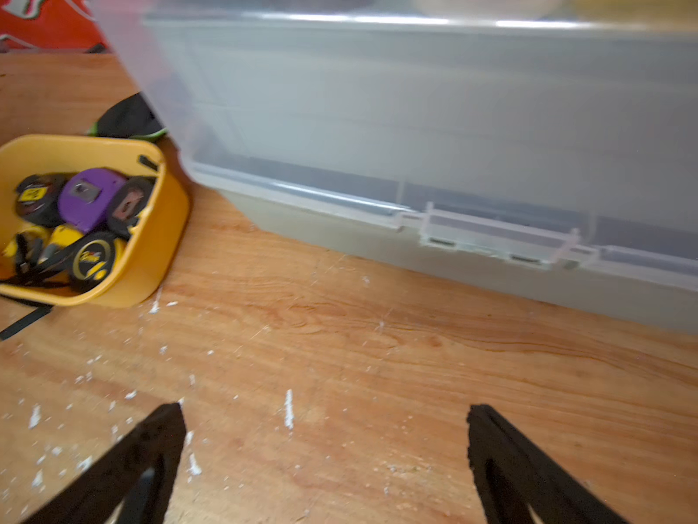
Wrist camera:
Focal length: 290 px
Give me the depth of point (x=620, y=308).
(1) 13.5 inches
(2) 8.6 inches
(2) 8.6 inches
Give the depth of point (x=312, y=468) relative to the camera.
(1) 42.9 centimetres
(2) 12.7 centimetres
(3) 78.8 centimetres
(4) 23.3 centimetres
(4) 23.3 centimetres
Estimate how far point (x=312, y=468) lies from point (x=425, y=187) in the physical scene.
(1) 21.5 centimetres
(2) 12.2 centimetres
(1) 21.5 centimetres
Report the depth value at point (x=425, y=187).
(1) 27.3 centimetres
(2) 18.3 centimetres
(2) 18.3 centimetres
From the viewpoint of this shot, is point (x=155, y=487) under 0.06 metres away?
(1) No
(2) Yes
(1) No
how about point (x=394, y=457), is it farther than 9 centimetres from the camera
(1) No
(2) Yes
(2) Yes
